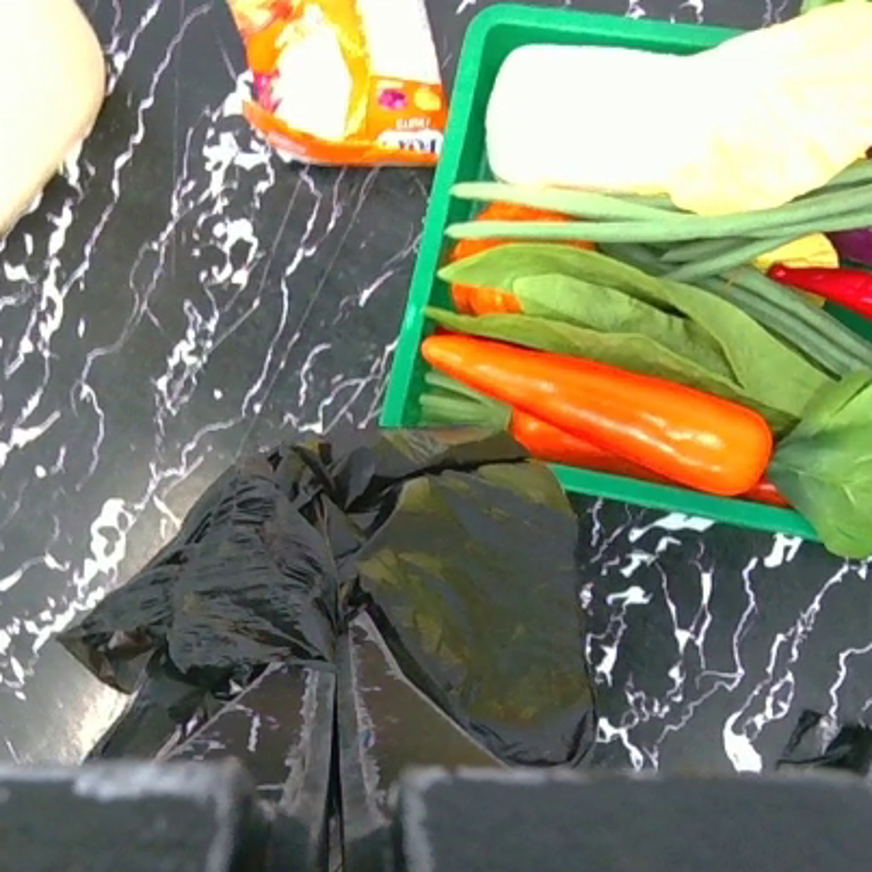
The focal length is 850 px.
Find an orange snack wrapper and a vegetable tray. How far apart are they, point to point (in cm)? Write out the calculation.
Orange snack wrapper: at (342, 59), depth ~ 47.4 cm
Vegetable tray: at (505, 27), depth ~ 44.7 cm
Gap in the image plane ~ 8.6 cm
Depth gap = 47.4 - 44.7 = 2.7 cm
Total distance = sqrt(gap in the image plane**2 + depth gap**2) = sqrt(8.6**2 + 2.7**2) = 9.0 cm
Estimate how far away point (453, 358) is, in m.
0.437
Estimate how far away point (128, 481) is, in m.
0.531
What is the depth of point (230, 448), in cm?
52.1
